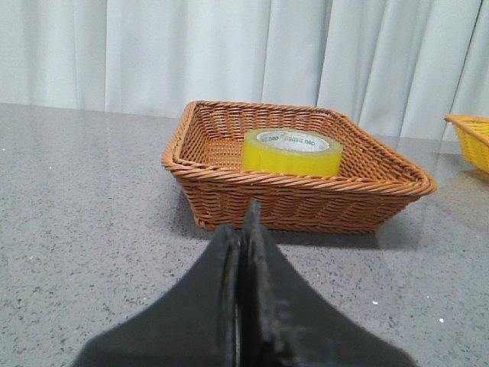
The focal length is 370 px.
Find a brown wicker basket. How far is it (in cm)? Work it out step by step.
Location: (377, 183)
Edges: (162, 163), (424, 171)
Apparent size = √((424 − 162)² + (171 − 163)²) = 262 px
Actual size ≈ 23.9 cm
Depth = focal length × actual size ÷ apparent size = 370 × 23.9 ÷ 262 = 33.8 cm
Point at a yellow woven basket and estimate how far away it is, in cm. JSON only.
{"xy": [471, 143], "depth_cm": 58.4}
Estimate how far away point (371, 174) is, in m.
0.42
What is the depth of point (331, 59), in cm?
74.0
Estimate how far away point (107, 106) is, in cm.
76.9
